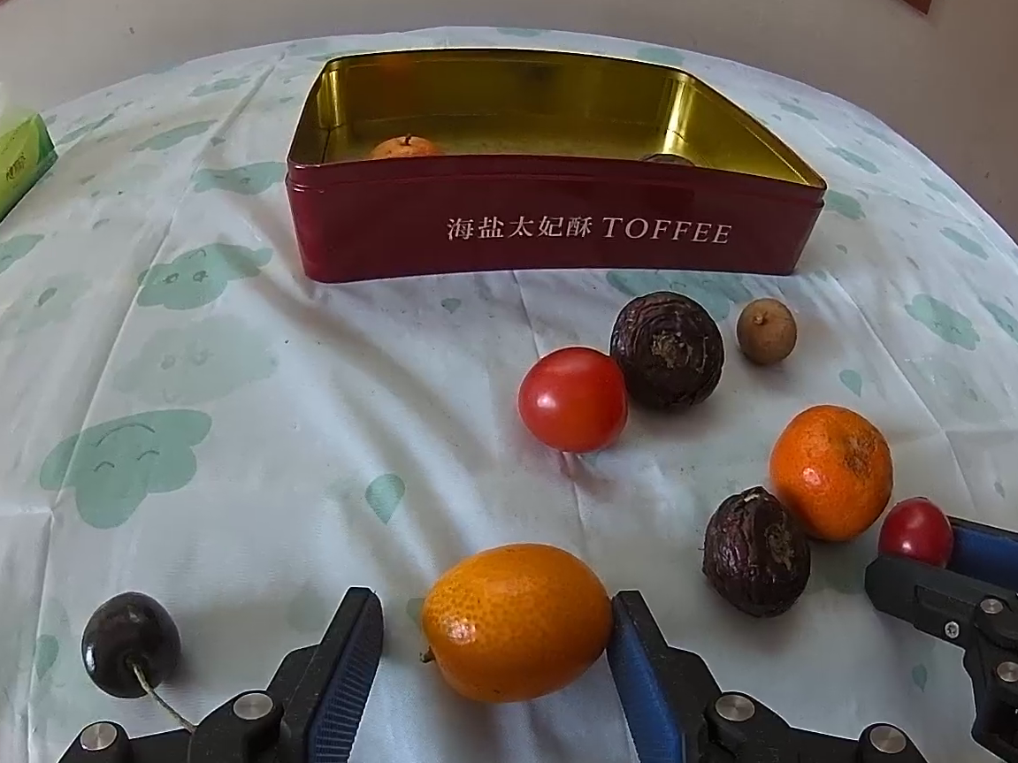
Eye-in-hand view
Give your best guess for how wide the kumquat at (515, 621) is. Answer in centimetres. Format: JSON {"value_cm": 4.0}
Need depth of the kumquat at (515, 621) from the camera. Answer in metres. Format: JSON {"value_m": 0.103}
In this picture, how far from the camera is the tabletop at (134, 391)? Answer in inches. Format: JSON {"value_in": 6.6}
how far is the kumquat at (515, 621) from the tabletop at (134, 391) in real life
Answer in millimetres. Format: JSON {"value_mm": 161}
